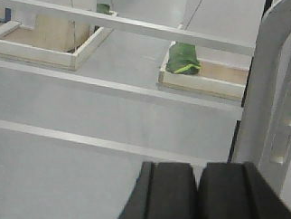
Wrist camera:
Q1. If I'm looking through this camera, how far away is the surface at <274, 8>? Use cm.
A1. About 34cm.

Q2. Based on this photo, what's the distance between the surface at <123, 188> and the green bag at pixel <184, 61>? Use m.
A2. About 0.16m.

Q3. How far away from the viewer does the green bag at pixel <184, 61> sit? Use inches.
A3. About 17in.

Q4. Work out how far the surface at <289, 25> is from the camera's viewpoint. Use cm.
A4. About 34cm.

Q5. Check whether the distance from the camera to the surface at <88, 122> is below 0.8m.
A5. Yes.

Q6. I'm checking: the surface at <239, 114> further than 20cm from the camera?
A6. Yes.

